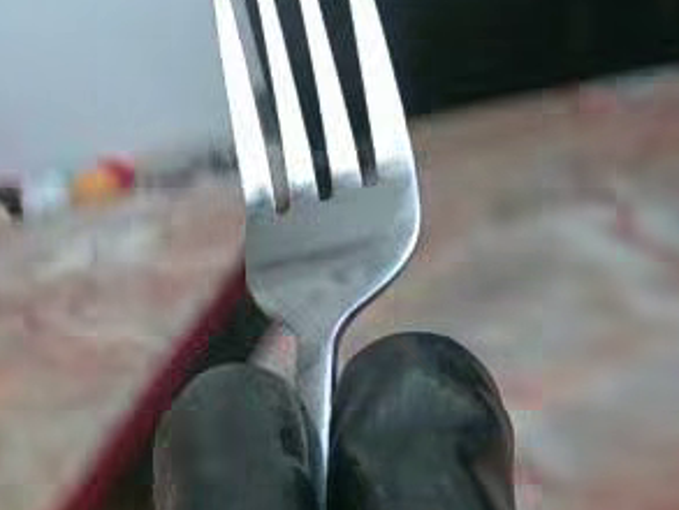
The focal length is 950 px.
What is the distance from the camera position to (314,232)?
12.3 cm

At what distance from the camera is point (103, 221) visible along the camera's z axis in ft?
3.298

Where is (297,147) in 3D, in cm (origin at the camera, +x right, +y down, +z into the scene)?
(-0.6, -1.4, 13.1)

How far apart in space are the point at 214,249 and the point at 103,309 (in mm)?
131

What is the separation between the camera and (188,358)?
589 mm

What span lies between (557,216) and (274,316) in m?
0.567

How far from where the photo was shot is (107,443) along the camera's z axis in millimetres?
484

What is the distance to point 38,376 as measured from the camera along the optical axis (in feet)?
1.942

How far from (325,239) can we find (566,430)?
300 millimetres

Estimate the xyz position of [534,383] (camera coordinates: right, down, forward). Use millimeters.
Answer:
(89, 61, 440)

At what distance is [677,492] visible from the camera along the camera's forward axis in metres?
0.344

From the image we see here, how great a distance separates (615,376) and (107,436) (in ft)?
0.855

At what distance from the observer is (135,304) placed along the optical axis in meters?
0.702

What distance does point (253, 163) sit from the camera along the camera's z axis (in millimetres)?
131

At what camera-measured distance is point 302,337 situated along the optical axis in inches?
4.36

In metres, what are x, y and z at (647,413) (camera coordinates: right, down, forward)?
(0.128, 0.067, 0.399)
